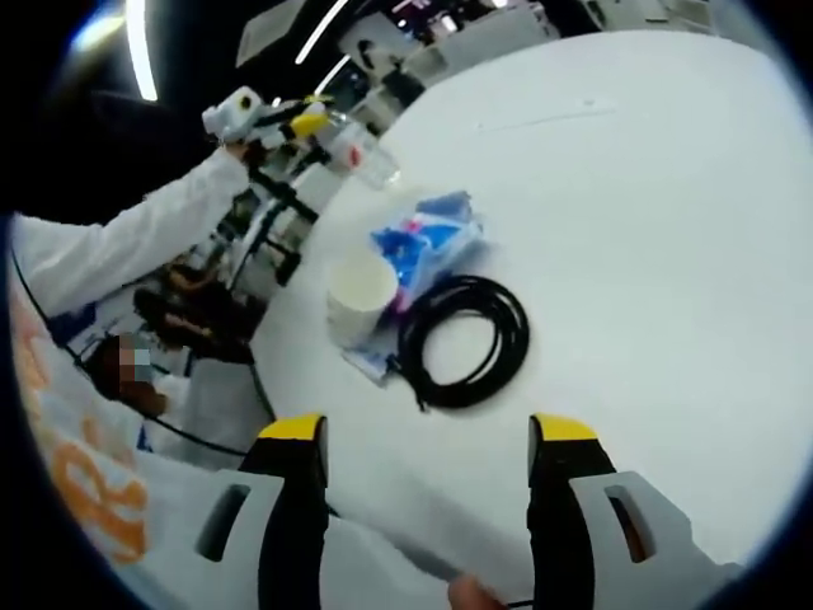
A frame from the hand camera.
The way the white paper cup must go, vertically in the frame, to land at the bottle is up.
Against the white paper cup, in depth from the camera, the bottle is farther.
